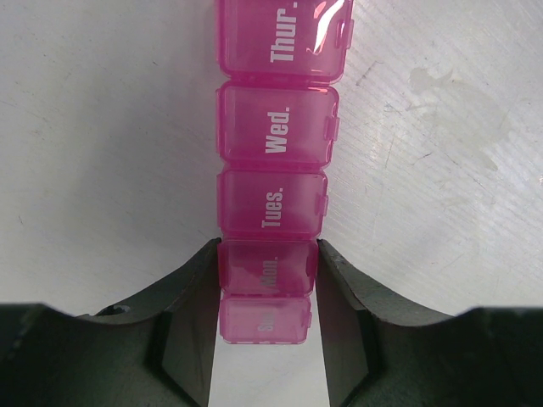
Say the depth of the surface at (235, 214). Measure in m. 0.122
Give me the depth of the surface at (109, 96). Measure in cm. 12.3
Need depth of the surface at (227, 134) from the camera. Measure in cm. 11.0
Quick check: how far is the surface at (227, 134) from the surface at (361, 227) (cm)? 7.7
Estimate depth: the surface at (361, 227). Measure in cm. 15.2
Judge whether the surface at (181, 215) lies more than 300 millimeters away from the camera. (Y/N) N.
